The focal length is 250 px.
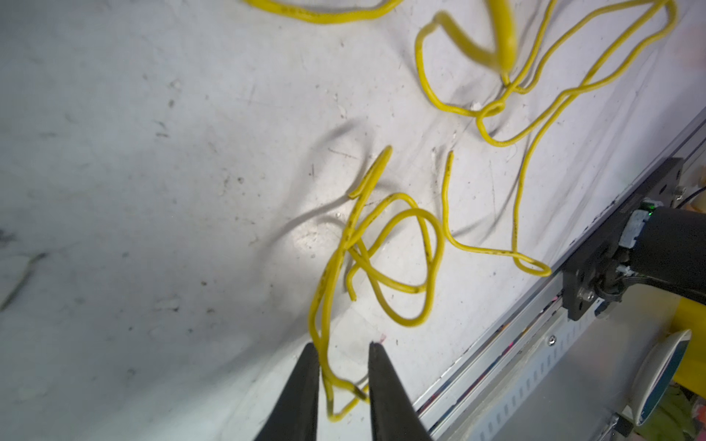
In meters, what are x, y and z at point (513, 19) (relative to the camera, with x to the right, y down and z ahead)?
(0.078, -0.087, 0.116)

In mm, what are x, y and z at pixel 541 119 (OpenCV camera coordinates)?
(110, -52, 140)

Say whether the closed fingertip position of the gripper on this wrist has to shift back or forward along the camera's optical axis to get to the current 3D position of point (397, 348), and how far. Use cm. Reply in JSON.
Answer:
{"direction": "forward", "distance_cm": 4.4}

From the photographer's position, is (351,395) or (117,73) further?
(351,395)

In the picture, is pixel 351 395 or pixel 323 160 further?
pixel 351 395

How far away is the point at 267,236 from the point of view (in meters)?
0.09

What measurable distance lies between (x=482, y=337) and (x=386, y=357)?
0.450ft

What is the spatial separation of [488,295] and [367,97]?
0.15 meters

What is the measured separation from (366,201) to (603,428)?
0.68m

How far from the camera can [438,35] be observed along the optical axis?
0.10 m

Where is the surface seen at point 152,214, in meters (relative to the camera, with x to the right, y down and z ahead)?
(-0.057, -0.001, 0.073)

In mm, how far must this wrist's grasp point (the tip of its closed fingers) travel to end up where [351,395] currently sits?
52

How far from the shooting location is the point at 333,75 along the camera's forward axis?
86 millimetres

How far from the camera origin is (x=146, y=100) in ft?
0.22

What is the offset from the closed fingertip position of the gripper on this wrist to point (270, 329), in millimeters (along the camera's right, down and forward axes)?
(-30, -9, 6)

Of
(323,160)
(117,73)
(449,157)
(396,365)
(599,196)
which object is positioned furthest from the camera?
(599,196)

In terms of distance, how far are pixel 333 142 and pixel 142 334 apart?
8.6 centimetres

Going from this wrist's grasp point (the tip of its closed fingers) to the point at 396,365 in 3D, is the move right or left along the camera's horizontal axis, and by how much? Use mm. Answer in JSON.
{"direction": "right", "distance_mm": 29}

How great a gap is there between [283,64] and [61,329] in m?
0.10

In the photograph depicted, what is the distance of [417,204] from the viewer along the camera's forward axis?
0.12 meters

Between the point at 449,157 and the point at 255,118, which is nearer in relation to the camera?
the point at 255,118

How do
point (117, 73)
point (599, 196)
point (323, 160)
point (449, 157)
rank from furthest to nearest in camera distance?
point (599, 196)
point (449, 157)
point (323, 160)
point (117, 73)

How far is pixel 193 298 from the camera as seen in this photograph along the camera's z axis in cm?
8.4

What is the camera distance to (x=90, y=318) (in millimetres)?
72

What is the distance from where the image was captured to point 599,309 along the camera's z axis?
279 millimetres

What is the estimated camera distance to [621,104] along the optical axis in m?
0.18

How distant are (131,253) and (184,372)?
1.77 inches
